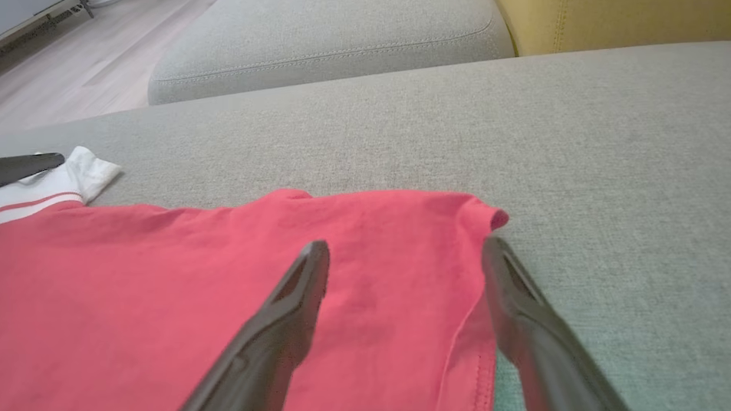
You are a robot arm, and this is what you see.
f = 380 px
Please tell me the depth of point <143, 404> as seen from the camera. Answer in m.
0.152 metres
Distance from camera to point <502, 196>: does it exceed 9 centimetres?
yes
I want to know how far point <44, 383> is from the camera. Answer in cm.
17.1 centimetres
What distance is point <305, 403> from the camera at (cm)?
13.6 centimetres
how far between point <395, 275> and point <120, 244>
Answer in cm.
16.6 centimetres
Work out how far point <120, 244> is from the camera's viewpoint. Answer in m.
0.226 metres
